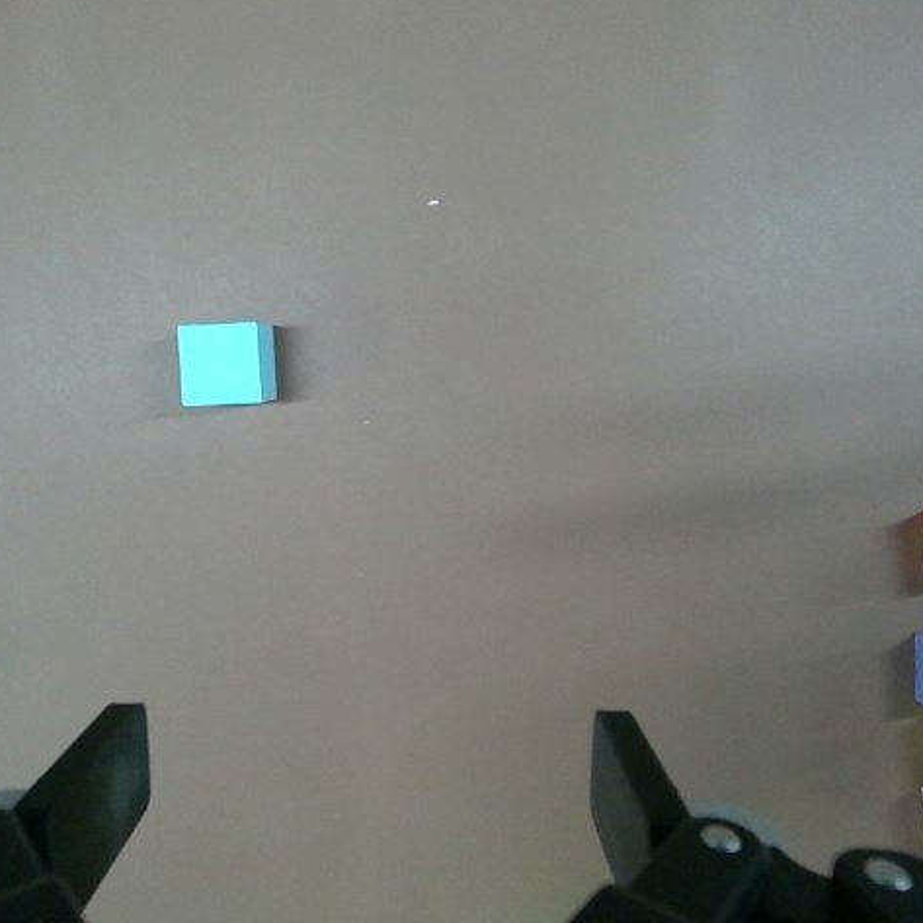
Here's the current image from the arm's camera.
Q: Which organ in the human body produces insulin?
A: The pancreas
Q: Hey, how wide's the loose light blue block at (223, 363)?
A: 7.1 cm
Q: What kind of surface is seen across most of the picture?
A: A plain, smooth greyish-brown surface
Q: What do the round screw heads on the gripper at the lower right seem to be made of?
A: Shiny metal
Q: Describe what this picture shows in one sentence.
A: A turquoise block sits on a plain greyish-brown surface, with black gripper fingers at the bottom and parts of a few other coloured objects at the right edge.
